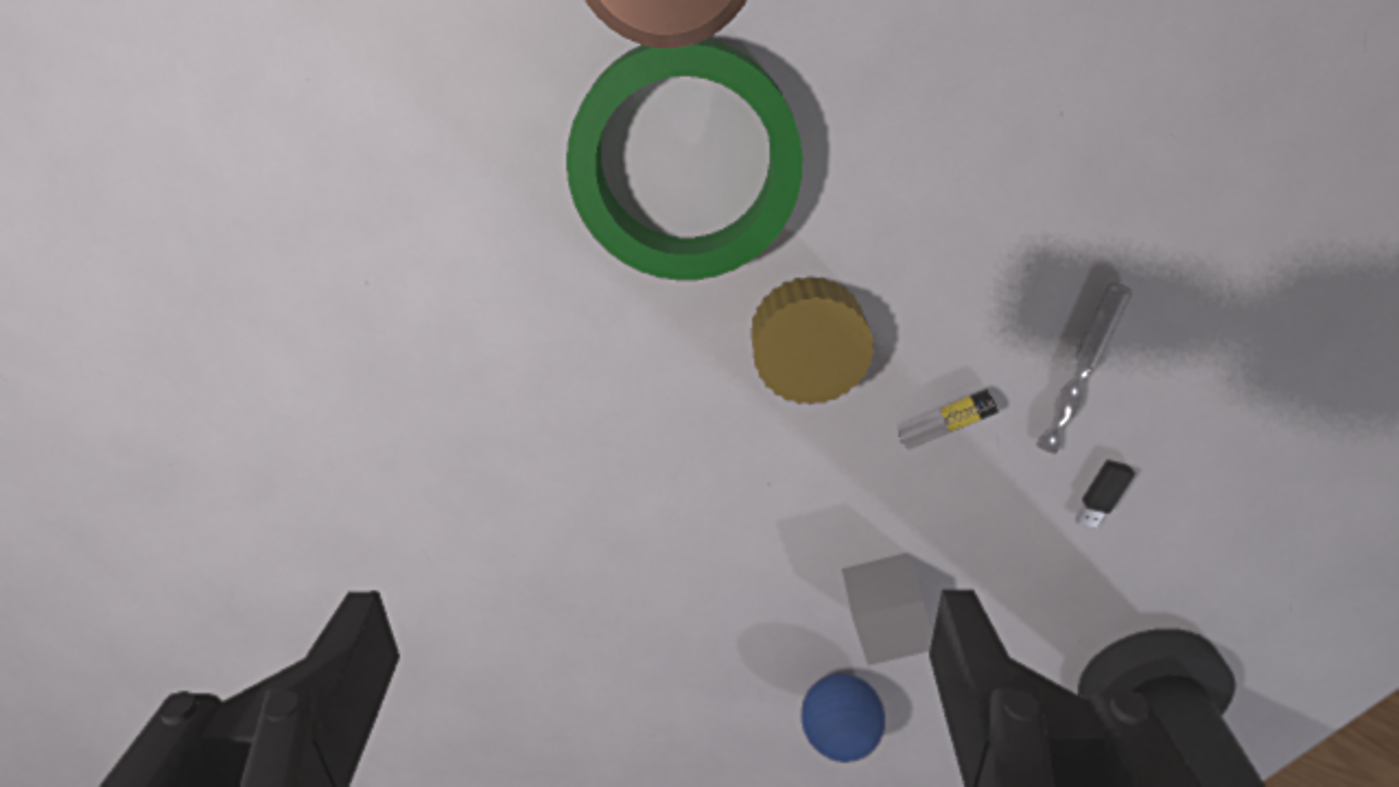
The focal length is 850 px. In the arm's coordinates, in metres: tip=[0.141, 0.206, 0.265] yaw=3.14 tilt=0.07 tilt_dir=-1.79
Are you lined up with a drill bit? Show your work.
Drill bit: at (1087, 361)
Going straight down, the gripper lands at: (684, 176)
Offset right in the image ~ 0.197 m
Offset up in the image ~ -0.093 m
Image right, in the arm's axes = (cos(yaw), sin(yaw)) = (cos(3.14), sin(3.14)) = (-1.000, 0.002)
Image up, in the arm's axes = (-sin(yaw), cos(yaw)) = (-0.002, -1.000)
Move = offset right * image right + offset up * image up = 0.197 * (-1.000, 0.002) + (-0.093) * (-0.002, -1.000) = (-0.197, 0.093) m
New position = tip + move = (0.141, 0.206) + (-0.197, 0.093) = (-0.056, 0.299) m
Distance to move = sqrt((-0.197)**2 + 0.093**2) = 0.218 m
Lined up (within 0.02 m)? 0.218 >= 0.02, so no
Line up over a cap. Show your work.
Cap: at (812, 339)
Going straight down, the gripper lands at: (684, 176)
Offset right in the image ~ 0.058 m
Offset up in the image ~ -0.071 m
Image right, in the arm's axes = (cos(yaw), sin(yaw)) = (cos(3.14), sin(3.14)) = (-1.000, 0.002)
Image up, in the arm's axes = (-sin(yaw), cos(yaw)) = (-0.002, -1.000)
Move = offset right * image right + offset up * image up = 0.058 * (-1.000, 0.002) + (-0.071) * (-0.002, -1.000) = (-0.058, 0.071) m
New position = tip + move = (0.141, 0.206) + (-0.058, 0.071) = (0.083, 0.277) m
Distance to move = sqrt((-0.058)**2 + 0.071**2) = 0.092 m
Lined up before moving (within 0.02 m)? 0.092 >= 0.02, so no
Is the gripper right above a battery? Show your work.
Battery: at (947, 418)
Going straight down, the gripper lands at: (684, 176)
Offset right in the image ~ 0.132 m
Offset up in the image ~ -0.124 m
Image right, in the arm's axes = (cos(yaw), sin(yaw)) = (cos(3.14), sin(3.14)) = (-1.000, 0.002)
Image up, in the arm's axes = (-sin(yaw), cos(yaw)) = (-0.002, -1.000)
Move = offset right * image right + offset up * image up = 0.132 * (-1.000, 0.002) + (-0.124) * (-0.002, -1.000) = (-0.132, 0.124) m
New position = tip + move = (0.141, 0.206) + (-0.132, 0.124) = (0.009, 0.330) m
Distance to move = sqrt((-0.132)**2 + 0.124**2) = 0.181 m
Lined up (within 0.02 m)? 0.181 >= 0.02, so no
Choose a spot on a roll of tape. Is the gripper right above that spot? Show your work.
Roll of tape: at (648, 241)
Going straight down, the gripper lands at: (684, 176)
Offset right in the image ~ -0.017 m
Offset up in the image ~ -0.024 m
Image right, in the arm's axes = (cos(yaw), sin(yaw)) = (cos(3.14), sin(3.14)) = (-1.000, 0.002)
Image up, in the arm's axes = (-sin(yaw), cos(yaw)) = (-0.002, -1.000)
Move = offset right * image right + offset up * image up = -0.017 * (-1.000, 0.002) + (-0.024) * (-0.002, -1.000) = (0.017, 0.024) m
New position = tip + move = (0.141, 0.206) + (0.017, 0.024) = (0.158, 0.230) m
Distance to move = sqrt(0.017**2 + 0.024**2) = 0.029 m
Lined up (within 0.02 m)? 0.029 >= 0.02, so no
